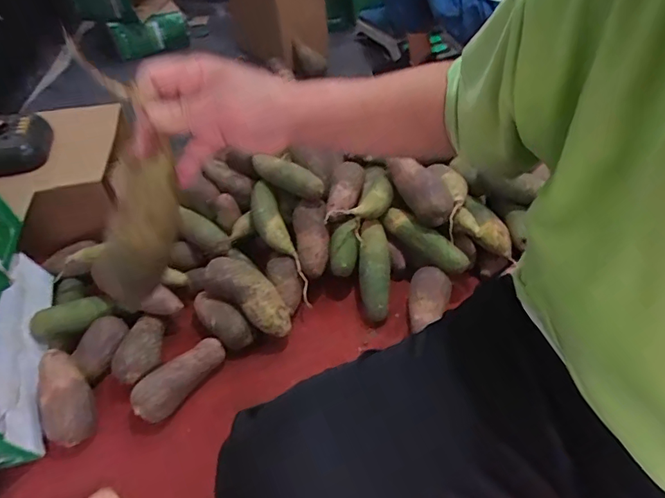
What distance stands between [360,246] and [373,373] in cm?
54.4

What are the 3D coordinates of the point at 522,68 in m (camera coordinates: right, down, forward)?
(0.109, -0.104, 0.275)

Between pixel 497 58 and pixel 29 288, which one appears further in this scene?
pixel 29 288

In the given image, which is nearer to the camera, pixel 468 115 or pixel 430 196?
pixel 468 115

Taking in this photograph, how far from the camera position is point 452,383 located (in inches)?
14.45

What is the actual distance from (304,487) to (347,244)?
61.3 cm

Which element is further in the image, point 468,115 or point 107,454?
point 107,454

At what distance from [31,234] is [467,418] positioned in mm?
1069

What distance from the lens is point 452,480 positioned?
331 mm

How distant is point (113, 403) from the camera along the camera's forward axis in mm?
787

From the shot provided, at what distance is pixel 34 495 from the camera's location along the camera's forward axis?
0.69m

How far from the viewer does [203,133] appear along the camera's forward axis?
0.35 metres

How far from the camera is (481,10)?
1.11 meters

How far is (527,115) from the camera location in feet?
0.93

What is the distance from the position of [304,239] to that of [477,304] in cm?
48.5

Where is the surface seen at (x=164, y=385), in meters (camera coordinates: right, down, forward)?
(-0.270, 0.219, 0.765)

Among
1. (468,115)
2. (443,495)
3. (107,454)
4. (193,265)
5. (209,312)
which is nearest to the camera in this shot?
(443,495)

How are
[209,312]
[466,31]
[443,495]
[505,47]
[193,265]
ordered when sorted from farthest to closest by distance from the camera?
1. [466,31]
2. [193,265]
3. [209,312]
4. [443,495]
5. [505,47]

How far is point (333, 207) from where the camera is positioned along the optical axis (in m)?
0.89

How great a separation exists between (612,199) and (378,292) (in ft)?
2.11

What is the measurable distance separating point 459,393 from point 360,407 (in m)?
0.08

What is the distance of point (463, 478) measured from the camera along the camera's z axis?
13.06 inches

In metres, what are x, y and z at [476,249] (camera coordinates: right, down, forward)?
(0.277, 0.002, 0.917)
